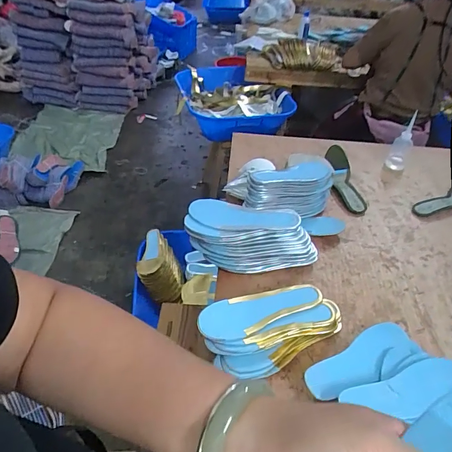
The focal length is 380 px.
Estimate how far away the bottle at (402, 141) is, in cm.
121.4
